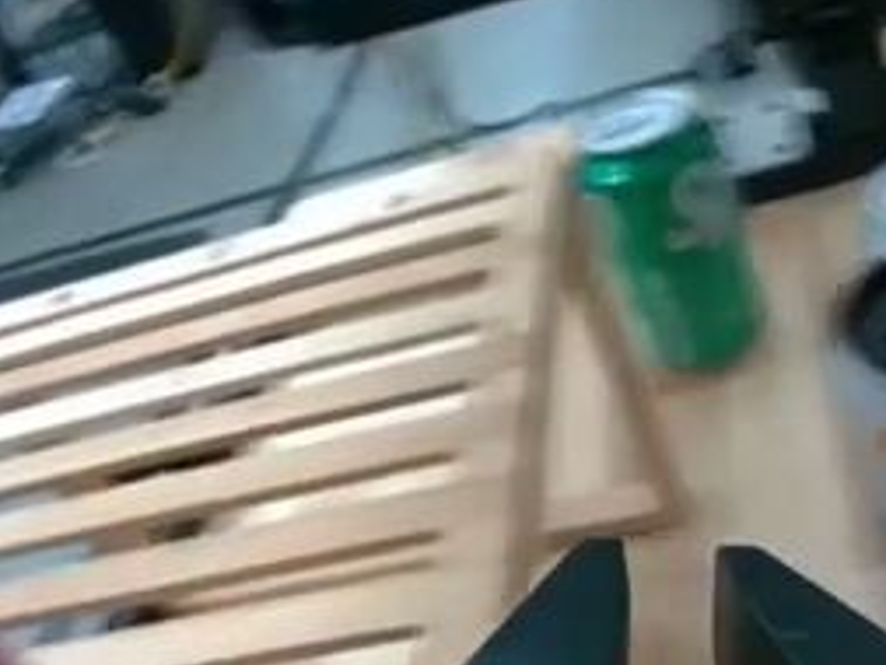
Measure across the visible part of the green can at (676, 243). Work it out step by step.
Physical span ≈ 12.8 cm
Edge pixels: (629, 100), (718, 366)
Apparent span = √((718 - 629)² + (366 - 100)²) = 280 px
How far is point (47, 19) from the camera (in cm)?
452.9
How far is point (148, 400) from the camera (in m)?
0.338
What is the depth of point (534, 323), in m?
0.305
